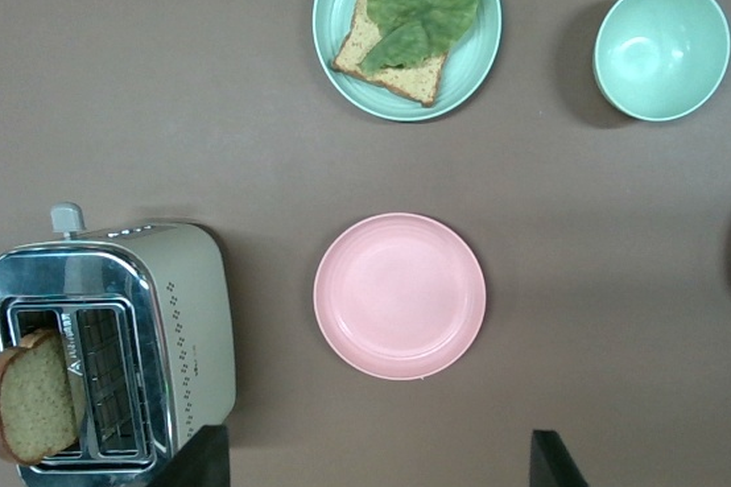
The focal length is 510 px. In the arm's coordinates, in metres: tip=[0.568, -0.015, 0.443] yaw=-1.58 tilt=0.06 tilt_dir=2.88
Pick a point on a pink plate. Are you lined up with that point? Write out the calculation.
Pink plate: at (399, 281)
Spot straight below the gripper: (410, 262)
Offset right in the image ~ -0.014 m
Offset up in the image ~ -0.022 m
Image right, in the arm's axes = (cos(yaw), sin(yaw)) = (cos(-1.58), sin(-1.58)) = (-0.009, -1.000)
Image up, in the arm's axes = (-sin(yaw), cos(yaw)) = (1.000, -0.009)
Move = offset right * image right + offset up * image up = -0.014 * (-0.009, -1.000) + (-0.022) * (1.000, -0.009) = (-0.022, 0.014) m
Goal = tip + move = (0.568, -0.015) + (-0.022, 0.014) = (0.546, -0.001) m
Distance to move = sqrt((-0.022)**2 + 0.014**2) = 0.026 m
Lined up (within 0.02 m)? 0.026 >= 0.02, so no
